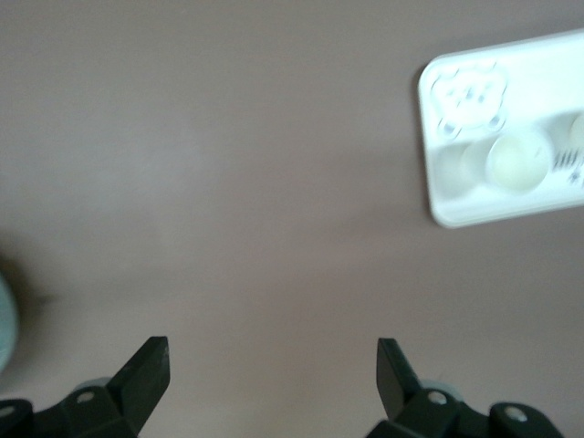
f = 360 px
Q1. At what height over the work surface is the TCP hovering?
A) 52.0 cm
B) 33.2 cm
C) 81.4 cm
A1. B

